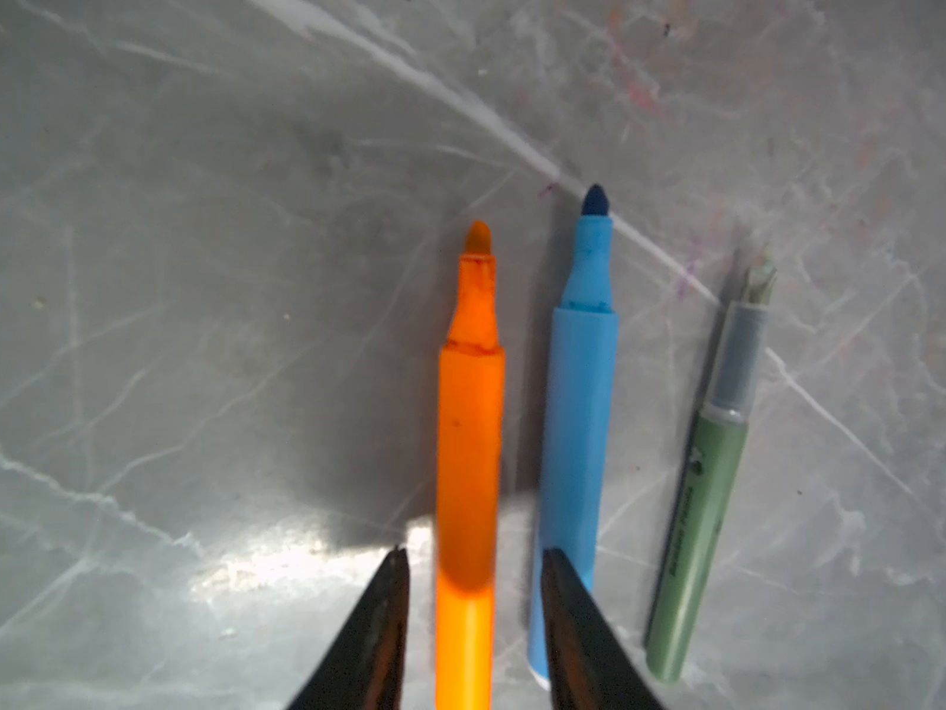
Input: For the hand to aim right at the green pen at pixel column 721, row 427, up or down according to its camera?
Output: up
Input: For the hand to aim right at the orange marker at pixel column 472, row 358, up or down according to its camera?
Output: up
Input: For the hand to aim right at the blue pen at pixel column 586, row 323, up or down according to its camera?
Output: up
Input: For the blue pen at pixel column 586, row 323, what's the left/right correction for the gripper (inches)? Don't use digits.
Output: right one inch
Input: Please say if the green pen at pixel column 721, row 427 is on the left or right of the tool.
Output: right
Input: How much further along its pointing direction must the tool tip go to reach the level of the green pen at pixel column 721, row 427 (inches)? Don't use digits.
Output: one inch
